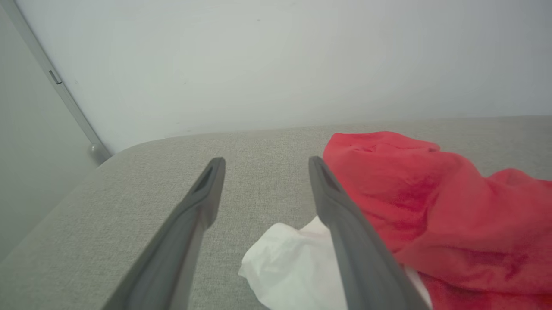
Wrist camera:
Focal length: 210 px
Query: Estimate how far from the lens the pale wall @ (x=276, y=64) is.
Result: 50.3 centimetres from the camera.
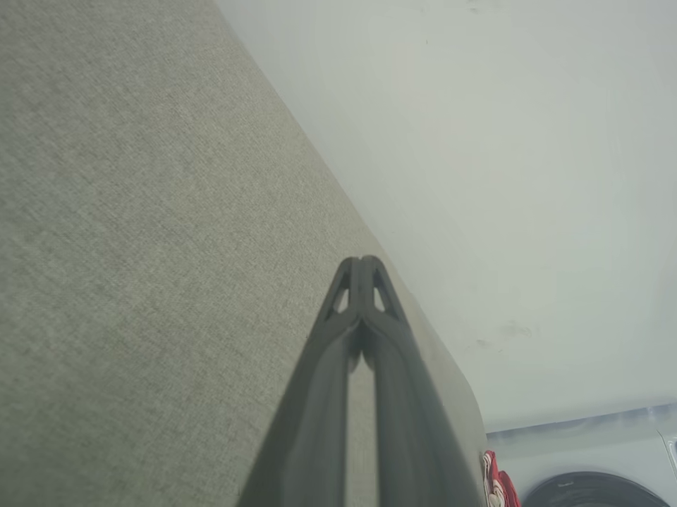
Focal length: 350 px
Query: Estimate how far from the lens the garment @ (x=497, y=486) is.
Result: 53.7 centimetres from the camera.
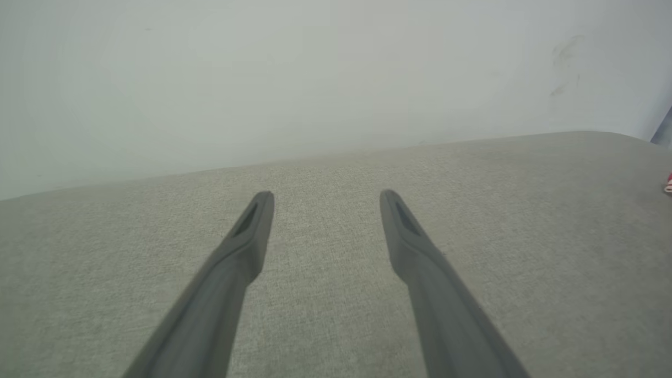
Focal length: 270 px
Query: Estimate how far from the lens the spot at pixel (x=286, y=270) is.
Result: 19.7 centimetres from the camera.
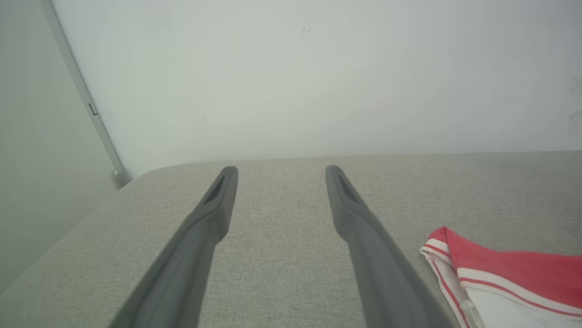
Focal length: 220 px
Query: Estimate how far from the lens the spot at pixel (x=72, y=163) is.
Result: 60.4 centimetres from the camera.
